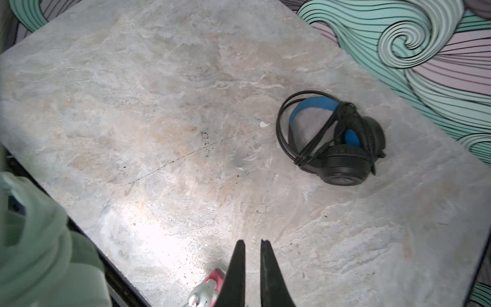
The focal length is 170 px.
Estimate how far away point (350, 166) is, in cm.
31.1
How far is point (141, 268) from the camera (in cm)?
32.9
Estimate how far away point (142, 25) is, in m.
0.445
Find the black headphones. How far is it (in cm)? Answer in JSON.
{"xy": [343, 162], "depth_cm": 31.3}
